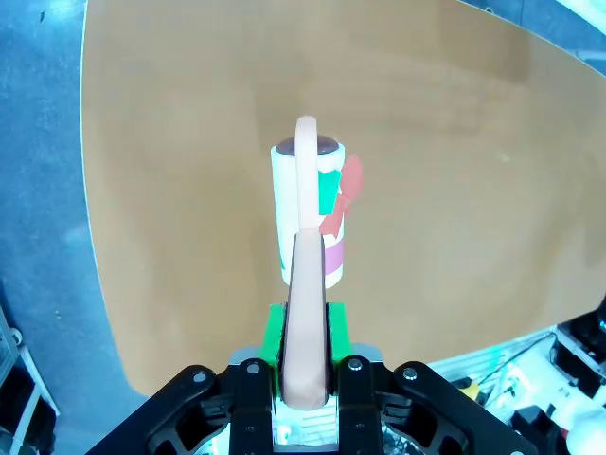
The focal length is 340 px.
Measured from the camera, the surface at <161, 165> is 360mm away.
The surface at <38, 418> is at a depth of 1338mm.
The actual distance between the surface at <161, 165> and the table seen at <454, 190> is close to 389mm.
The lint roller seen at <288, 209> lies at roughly 198mm from the camera.
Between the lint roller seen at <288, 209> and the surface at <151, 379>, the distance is 401mm.
